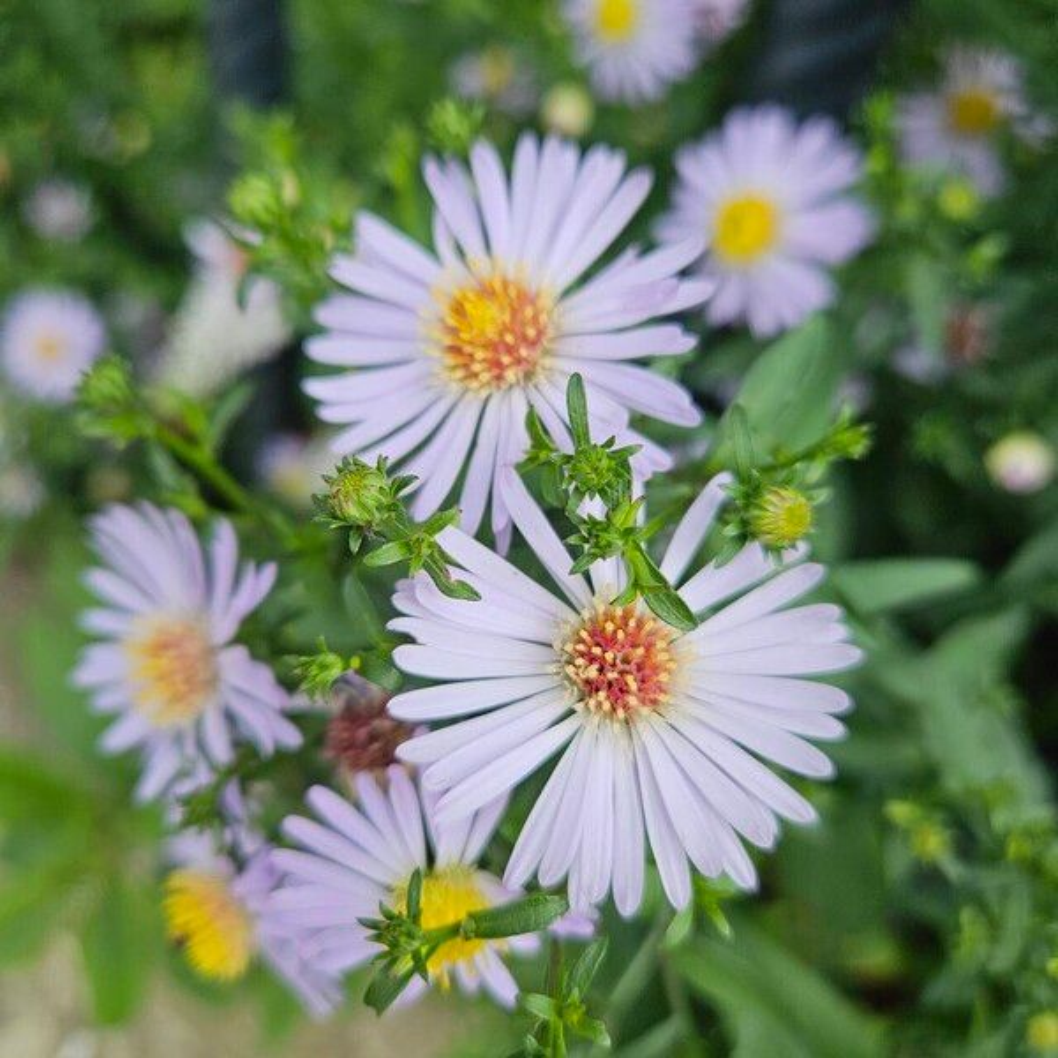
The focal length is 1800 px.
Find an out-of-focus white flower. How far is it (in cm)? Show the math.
Location: (178, 648)
Edges: (143, 503), (207, 764)
Span in pixels = sqrt((207 - 143)**2 + (764 - 503)**2) = 269 px
Physical span ~ 2.2 cm
Distance from the camera = focal length * physical span / span in pixels = 1800 * 2.2 / 269 = 14.7 cm
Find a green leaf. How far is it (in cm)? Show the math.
Location: (901, 582)
Edges: (834, 586), (981, 575)
Span in pixels = sqrt((981 - 834)**2 + (586 - 575)**2) = 147 px
Physical span ~ 1.3 cm
Distance from the camera = focal length * physical span / span in pixels = 1800 * 1.3 / 147 = 15.9 cm
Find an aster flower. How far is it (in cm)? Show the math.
Location: (623, 706)
Edges: (397, 695), (841, 727)
Span in pixels = sqrt((841 - 397)**2 + (727 - 695)**2) = 445 px
Physical span ~ 3.1 cm
Distance from the camera = focal length * physical span / span in pixels = 1800 * 3.1 / 445 = 12.5 cm
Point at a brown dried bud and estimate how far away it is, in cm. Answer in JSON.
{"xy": [362, 727], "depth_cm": 13.1}
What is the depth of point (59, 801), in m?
0.21
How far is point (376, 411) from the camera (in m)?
0.14
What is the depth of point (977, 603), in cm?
19.4
